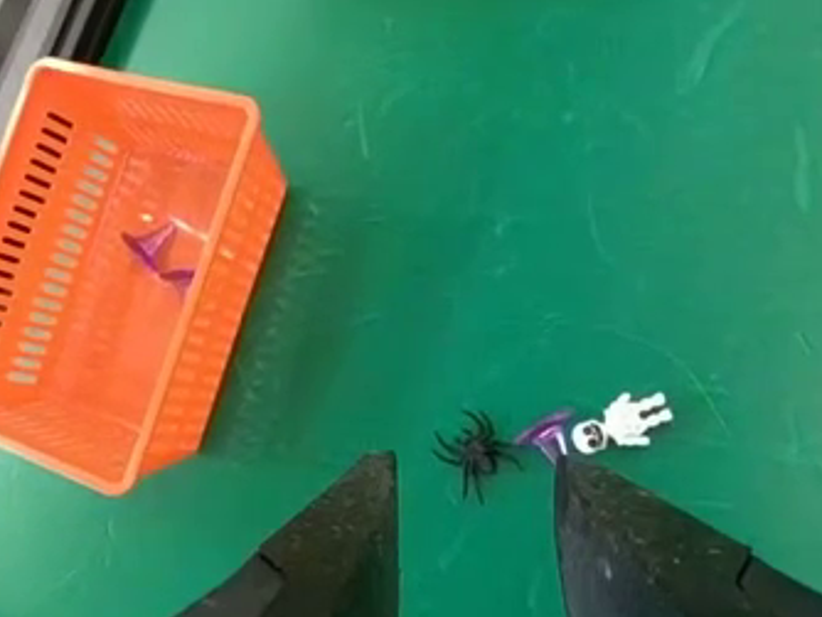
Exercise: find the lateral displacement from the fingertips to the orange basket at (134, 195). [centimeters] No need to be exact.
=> Left by 14 centimeters.
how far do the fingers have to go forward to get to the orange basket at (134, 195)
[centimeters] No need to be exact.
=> 27 centimeters.
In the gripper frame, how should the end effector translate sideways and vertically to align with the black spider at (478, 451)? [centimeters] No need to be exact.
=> Right by 2 centimeters / down by 8 centimeters.
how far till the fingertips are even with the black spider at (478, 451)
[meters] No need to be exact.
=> 0.17 meters.
